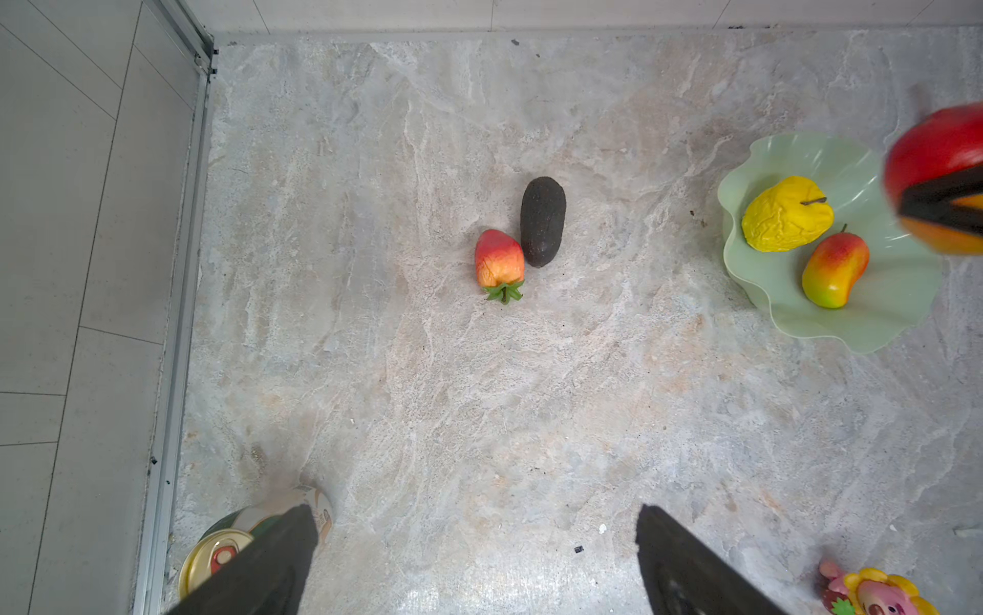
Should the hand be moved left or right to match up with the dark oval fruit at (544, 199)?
Right

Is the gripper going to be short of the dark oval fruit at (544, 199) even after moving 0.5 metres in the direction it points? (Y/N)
N

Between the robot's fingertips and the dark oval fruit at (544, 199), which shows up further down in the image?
The robot's fingertips

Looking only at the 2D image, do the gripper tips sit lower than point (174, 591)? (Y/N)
N

